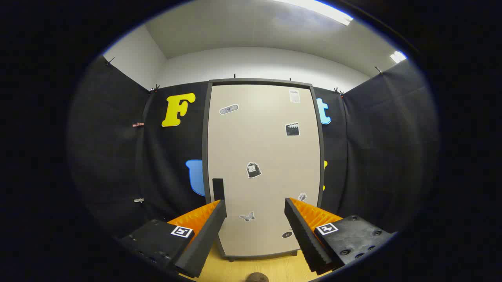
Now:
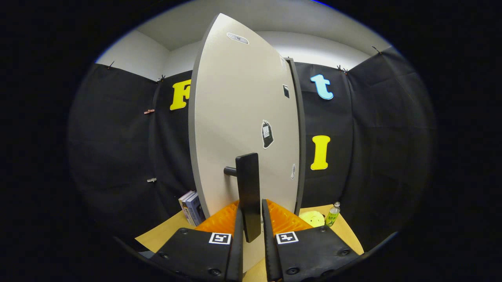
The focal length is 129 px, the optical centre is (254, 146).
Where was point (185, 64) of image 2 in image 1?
[182, 76]
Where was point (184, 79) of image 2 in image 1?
[180, 93]
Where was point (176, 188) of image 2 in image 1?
[165, 210]
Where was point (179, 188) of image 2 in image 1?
[169, 211]
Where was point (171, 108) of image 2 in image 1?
[163, 124]
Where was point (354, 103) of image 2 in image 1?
[347, 127]
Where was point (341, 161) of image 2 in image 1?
[336, 182]
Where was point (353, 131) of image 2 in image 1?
[345, 154]
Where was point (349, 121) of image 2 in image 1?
[342, 144]
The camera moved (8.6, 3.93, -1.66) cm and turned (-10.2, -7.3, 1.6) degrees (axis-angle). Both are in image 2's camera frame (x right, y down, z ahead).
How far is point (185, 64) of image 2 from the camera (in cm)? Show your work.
In image 1: (182, 76)
Lens distortion: too large to triangulate
Depth by eye ≈ 78.7 cm
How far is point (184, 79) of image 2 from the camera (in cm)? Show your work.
In image 1: (180, 93)
Lens distortion: too large to triangulate
Depth by eye ≈ 79.0 cm
